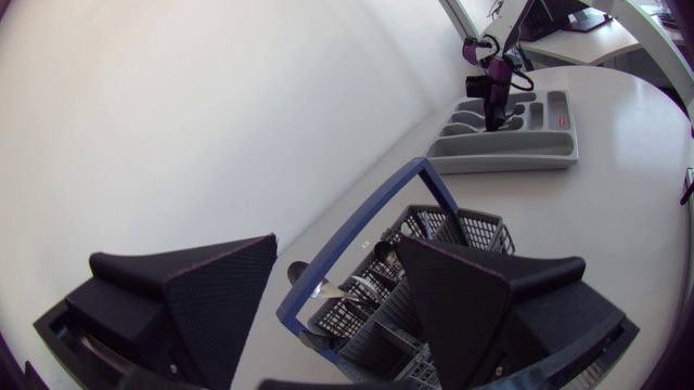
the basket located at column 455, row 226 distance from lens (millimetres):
278
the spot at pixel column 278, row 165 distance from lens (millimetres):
715
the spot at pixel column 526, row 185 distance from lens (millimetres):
345
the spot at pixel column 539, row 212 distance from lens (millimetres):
290
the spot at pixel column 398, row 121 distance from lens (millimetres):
872
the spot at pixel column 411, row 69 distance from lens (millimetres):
877
